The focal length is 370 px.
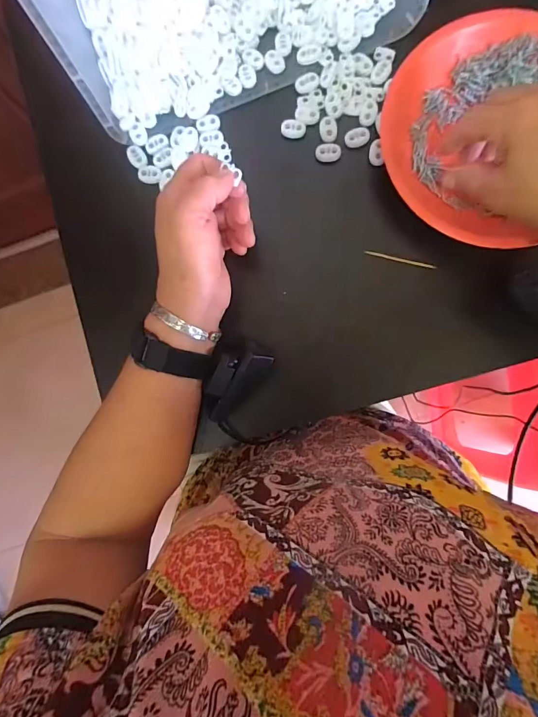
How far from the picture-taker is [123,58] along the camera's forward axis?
12.73 inches

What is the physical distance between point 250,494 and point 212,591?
0.264 ft

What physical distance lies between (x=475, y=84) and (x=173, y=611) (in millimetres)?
462

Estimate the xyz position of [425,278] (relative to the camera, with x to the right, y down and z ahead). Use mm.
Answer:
(153, -79, 368)

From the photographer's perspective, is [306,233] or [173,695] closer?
[173,695]

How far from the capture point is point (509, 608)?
0.618 ft

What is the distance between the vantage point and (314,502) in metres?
0.258

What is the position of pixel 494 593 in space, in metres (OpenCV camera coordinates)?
(0.115, 0.120, 0.193)

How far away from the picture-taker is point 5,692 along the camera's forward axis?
19.2 cm

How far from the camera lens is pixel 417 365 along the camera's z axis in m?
0.388

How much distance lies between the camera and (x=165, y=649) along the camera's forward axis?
0.626ft

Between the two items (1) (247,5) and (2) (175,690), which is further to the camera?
(1) (247,5)

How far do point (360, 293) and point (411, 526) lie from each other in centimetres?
23.5

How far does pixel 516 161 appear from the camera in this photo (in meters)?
0.243

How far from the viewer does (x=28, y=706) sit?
0.187m

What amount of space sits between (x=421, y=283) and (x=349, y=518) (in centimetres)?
24.1

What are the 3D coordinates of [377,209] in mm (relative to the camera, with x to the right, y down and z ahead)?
(103, -142, 357)

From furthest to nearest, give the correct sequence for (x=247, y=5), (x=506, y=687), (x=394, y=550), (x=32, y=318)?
(x=32, y=318) → (x=247, y=5) → (x=394, y=550) → (x=506, y=687)

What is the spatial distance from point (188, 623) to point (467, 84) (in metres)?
0.459

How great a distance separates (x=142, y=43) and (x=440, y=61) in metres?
0.259

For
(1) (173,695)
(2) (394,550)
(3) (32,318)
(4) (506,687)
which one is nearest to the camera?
(4) (506,687)

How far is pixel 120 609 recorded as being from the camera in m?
0.246

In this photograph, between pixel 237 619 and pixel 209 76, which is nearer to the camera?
pixel 237 619
